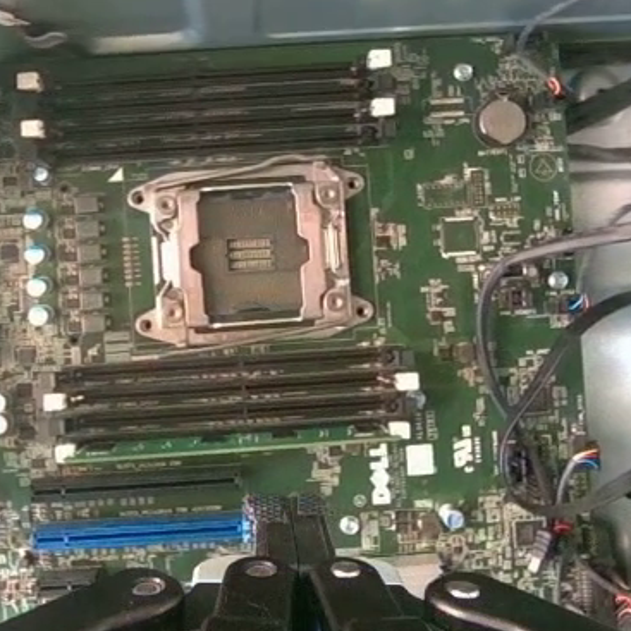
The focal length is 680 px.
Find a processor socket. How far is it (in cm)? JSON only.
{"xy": [250, 241], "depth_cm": 29.5}
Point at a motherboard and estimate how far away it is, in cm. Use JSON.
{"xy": [193, 269], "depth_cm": 29.3}
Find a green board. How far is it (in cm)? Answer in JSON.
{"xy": [446, 203], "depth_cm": 29.9}
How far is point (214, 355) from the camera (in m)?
0.296
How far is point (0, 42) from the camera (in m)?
0.277
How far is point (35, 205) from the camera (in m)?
0.298
